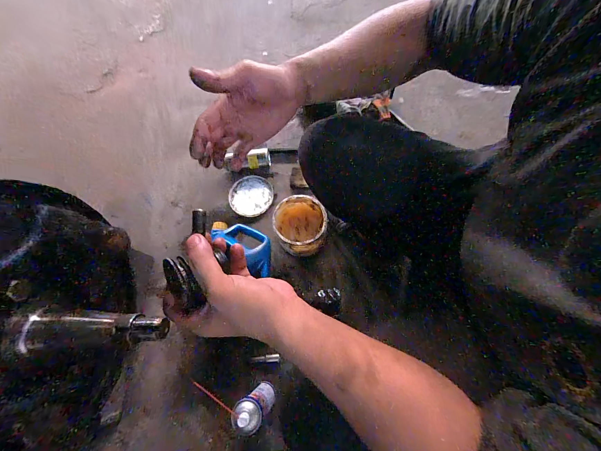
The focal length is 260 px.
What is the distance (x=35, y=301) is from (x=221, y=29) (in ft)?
5.465

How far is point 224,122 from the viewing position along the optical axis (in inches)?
12.86

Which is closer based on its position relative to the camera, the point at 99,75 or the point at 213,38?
the point at 99,75

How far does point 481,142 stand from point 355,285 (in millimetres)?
728

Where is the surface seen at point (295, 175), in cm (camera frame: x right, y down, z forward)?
(-1.8, -17.0, 90.0)

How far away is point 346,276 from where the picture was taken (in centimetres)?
79.7

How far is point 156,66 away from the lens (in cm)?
128.2

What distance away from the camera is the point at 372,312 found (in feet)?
2.389

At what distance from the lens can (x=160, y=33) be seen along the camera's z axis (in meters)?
1.326

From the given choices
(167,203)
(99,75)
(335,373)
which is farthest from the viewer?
(99,75)

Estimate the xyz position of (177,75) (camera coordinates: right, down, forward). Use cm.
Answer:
(-62.8, -76.7, 134.1)

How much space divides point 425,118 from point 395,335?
78.0 centimetres

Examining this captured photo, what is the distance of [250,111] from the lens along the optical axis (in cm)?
33.1

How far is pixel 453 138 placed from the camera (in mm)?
991

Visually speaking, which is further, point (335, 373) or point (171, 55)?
point (171, 55)

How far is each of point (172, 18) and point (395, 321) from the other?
176.4 cm

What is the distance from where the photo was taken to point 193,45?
1.448 metres

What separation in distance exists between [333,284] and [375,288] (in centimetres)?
12.2

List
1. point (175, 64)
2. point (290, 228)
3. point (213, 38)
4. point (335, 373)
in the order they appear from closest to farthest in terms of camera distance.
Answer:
point (335, 373) < point (290, 228) < point (175, 64) < point (213, 38)

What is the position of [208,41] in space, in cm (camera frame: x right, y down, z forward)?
(-53.2, -106.0, 151.4)

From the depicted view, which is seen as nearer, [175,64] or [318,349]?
[318,349]

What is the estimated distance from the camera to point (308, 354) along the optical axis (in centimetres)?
23.5

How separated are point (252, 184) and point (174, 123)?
0.673 metres
